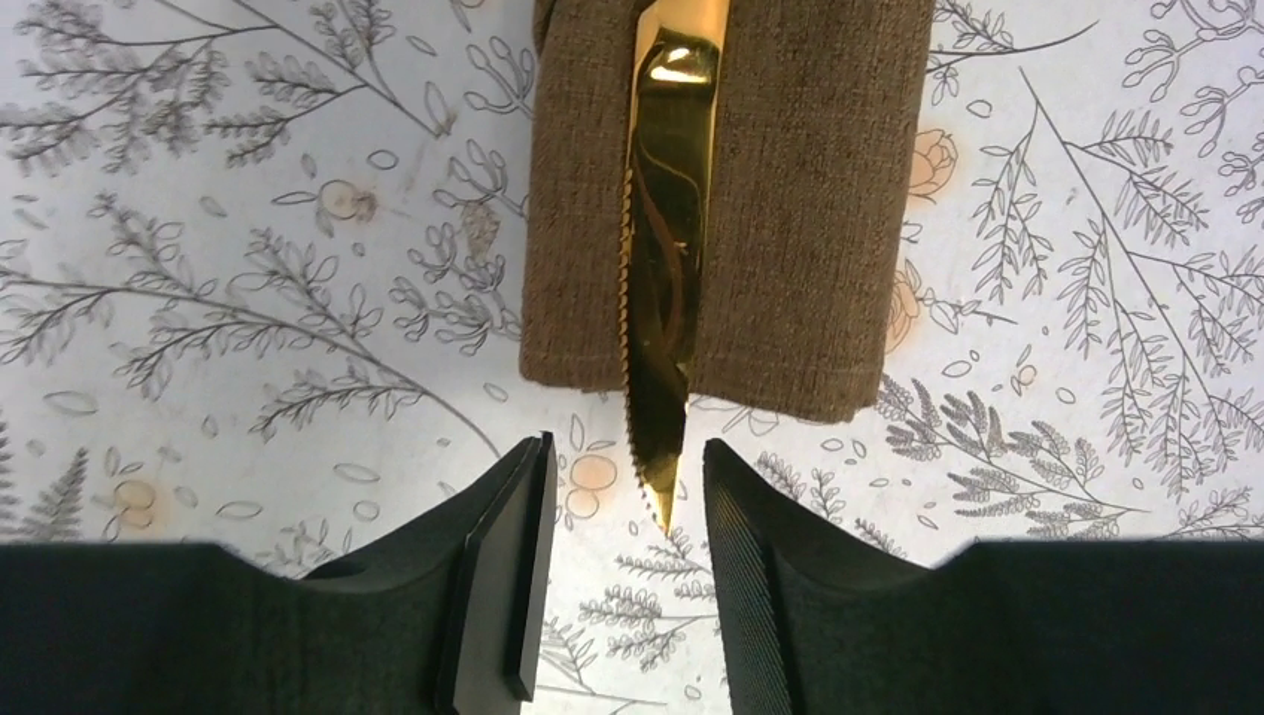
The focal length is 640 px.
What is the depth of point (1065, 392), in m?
0.192
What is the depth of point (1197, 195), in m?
0.178
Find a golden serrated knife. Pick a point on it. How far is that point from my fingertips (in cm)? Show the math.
Where the fingertips would meet: at (625, 445), depth ≈ 14.9 cm
Golden serrated knife: at (681, 58), depth ≈ 13.1 cm
Ahead = object depth − fingertip depth = 13.1 − 14.9 = -1.8 cm
Right of the fingertips ≈ 1.2 cm
Down from the fingertips ≈ -8.1 cm
Total distance = √(ahead² + right² + down²) = √((-1.8)² + 1.2² + (-8.1)²) = 8.4 cm
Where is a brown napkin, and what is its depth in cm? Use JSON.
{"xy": [823, 70], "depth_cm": 12.8}
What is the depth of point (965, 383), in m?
0.186
